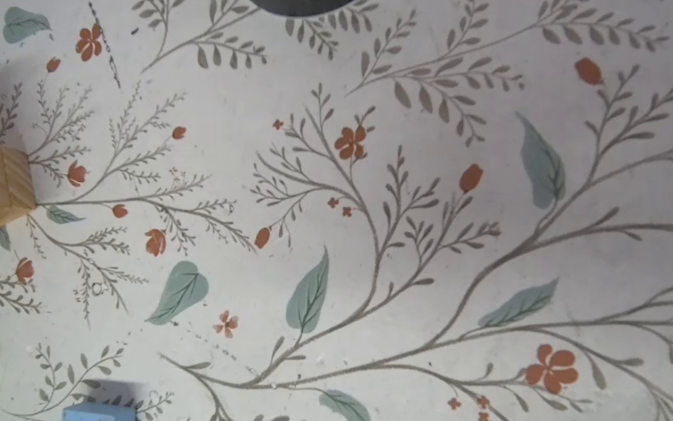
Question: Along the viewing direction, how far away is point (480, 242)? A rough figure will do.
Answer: 18 cm

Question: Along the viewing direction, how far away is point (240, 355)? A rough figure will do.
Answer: 20 cm

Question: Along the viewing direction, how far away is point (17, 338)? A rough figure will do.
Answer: 23 cm

